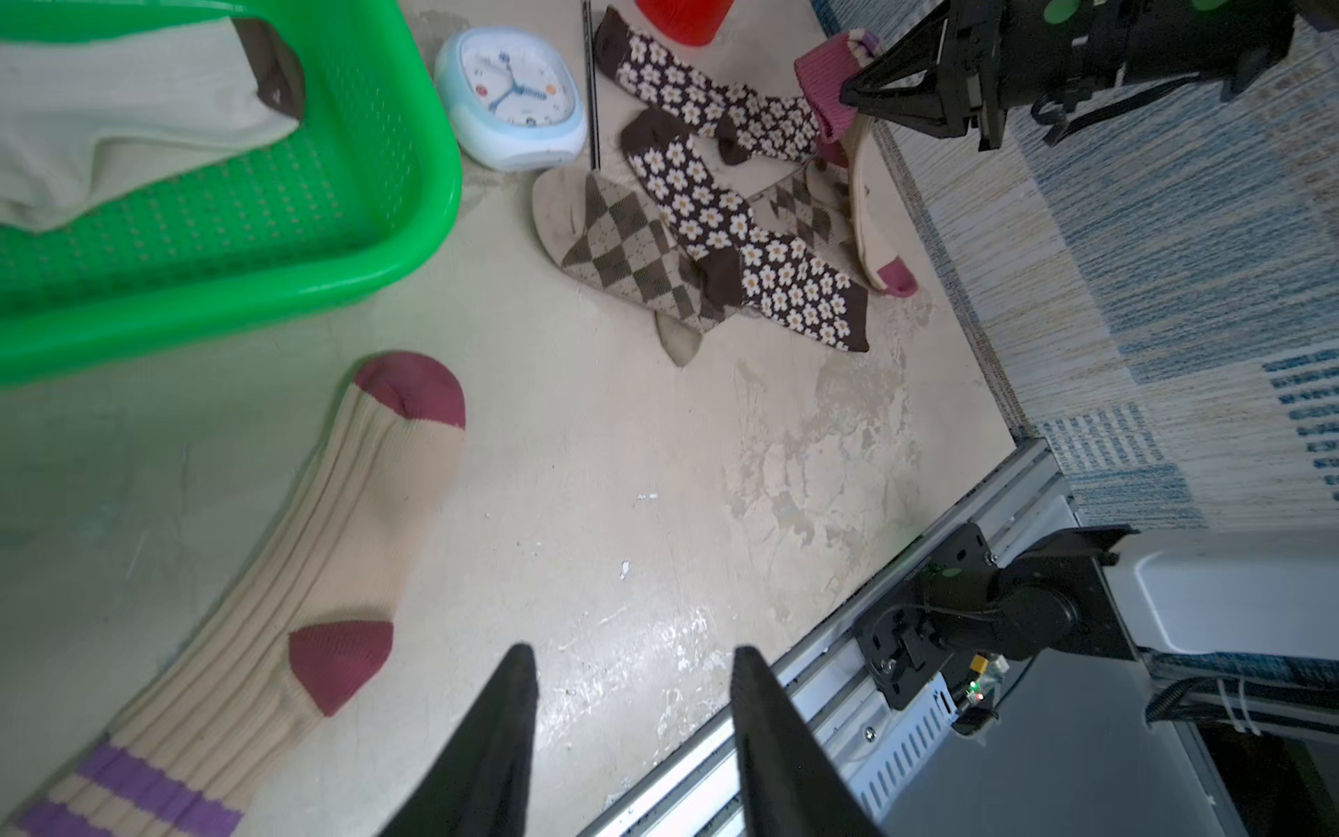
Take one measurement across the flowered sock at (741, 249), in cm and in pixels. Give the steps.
Real size ≈ 28.2 cm
Edge pixels: (620, 138), (851, 350)
Size in the image = √((851 − 620)² + (350 − 138)²) = 314 px
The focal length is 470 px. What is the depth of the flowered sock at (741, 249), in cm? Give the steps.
Depth = focal length × real size ÷ size in the image = 470 × 28.2 ÷ 314 = 42.2 cm
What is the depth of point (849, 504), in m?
0.414
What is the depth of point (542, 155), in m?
0.331
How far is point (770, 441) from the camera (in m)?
0.393
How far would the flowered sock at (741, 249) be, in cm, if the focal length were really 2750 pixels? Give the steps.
Depth = focal length × real size ÷ size in the image = 2750 × 28.2 ÷ 314 = 247.0 cm
